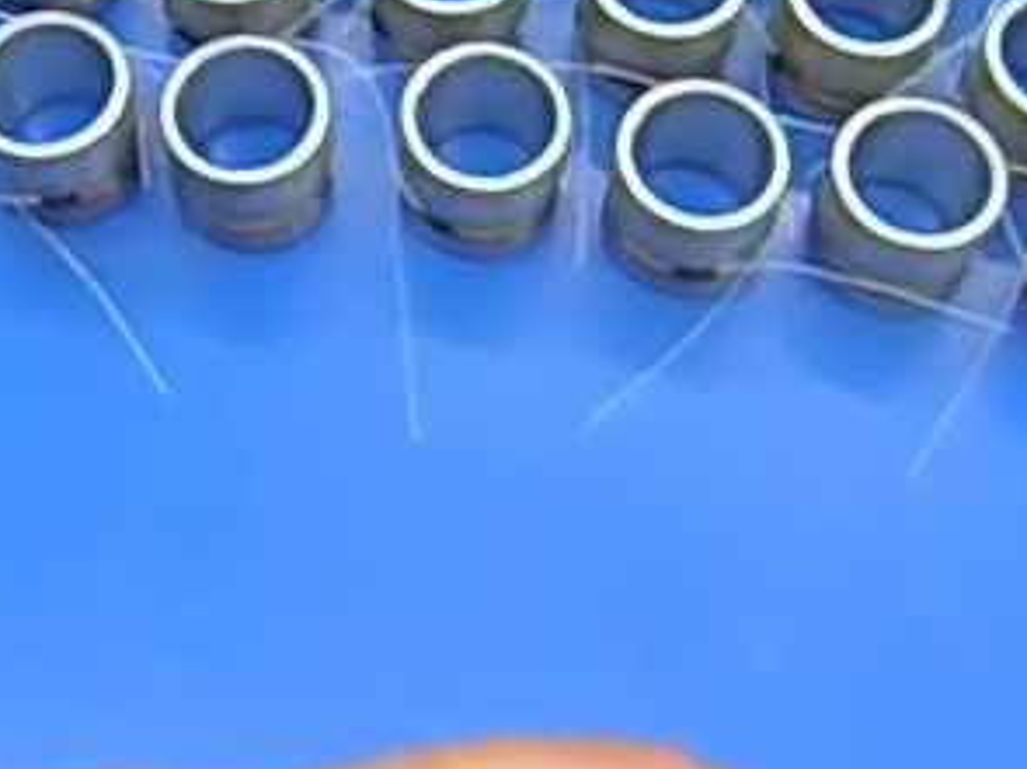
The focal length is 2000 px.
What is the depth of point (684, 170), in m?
0.286
